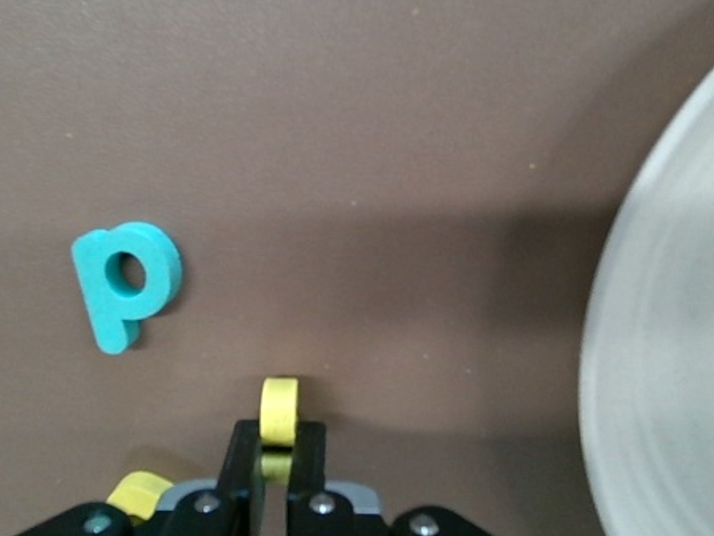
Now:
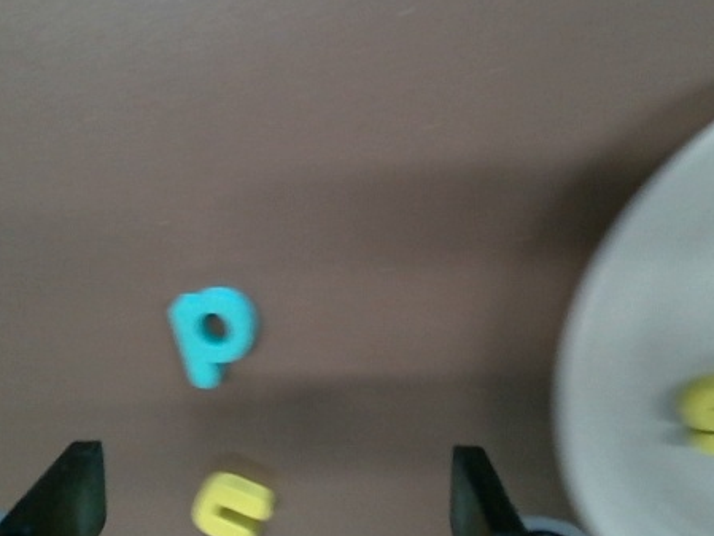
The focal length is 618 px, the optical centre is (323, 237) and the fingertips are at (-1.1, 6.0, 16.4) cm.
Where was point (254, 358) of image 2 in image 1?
[178, 318]
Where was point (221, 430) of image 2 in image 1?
[135, 413]
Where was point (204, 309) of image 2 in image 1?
[117, 246]
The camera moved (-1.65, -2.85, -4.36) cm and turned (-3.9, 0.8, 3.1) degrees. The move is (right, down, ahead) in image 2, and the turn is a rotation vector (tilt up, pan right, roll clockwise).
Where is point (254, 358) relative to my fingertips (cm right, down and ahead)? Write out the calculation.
Same point in image 1: (178, 318)
Lens distortion: small
Corrected for the turn = (178, 318) rotated by (3.9, -0.8, -3.1) degrees = (173, 284)
Parallax in x = 173 - 254 = -81 px
Pixels from centre = 173 - 323 = -150 px
Depth = (focal length * move right - pixels from centre * move ahead) / parallax = (618 * (-1.65) - (-150) * (-4.36)) / (-81) = (-1019.7 - 654) / (-81) = -1673.7 / (-81) = 20.7 cm
Right of the camera = (x - centre x) * depth / focal length = (254 - 323) * 20.7 / 618 = -2.3 cm
Down from the camera = (y - centre y) * depth / focal length = (358 - 237) * 20.7 / 618 = 4.1 cm
Offset = (right, down, depth) - fingertips = (-2.3, 4.1, 20.7) - (-1.1, 6.0, 16.4) = (-1.2, -1.9, 4.3) cm
Between the fingers? no
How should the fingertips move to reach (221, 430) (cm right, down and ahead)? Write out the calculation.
Same point in image 1: (135, 413)
Lens distortion: small
Corrected for the turn = (135, 413) rotated by (3.9, -0.8, -3.1) degrees = (137, 379)
Parallax in x = 137 - 221 = -84 px
Pixels from centre = 137 - 323 = -186 px
Depth = (focal length * move right - pixels from centre * move ahead) / parallax = (618 * (-1.65) - (-186) * (-4.36)) / (-84) = (-1019.7 - 810.96) / (-84) = -1830.66 / (-84) = 21.8 cm
Right of the camera = (x - centre x) * depth / focal length = (221 - 323) * 21.8 / 618 = -3.6 cm
Down from the camera = (y - centre y) * depth / focal length = (430 - 237) * 21.8 / 618 = 6.8 cm
Offset = (right, down, depth) - fingertips = (-3.6, 6.8, 21.8) - (-1.1, 6.0, 16.4) = (-2.5, 0.8, 5.4) cm
Between the fingers? no
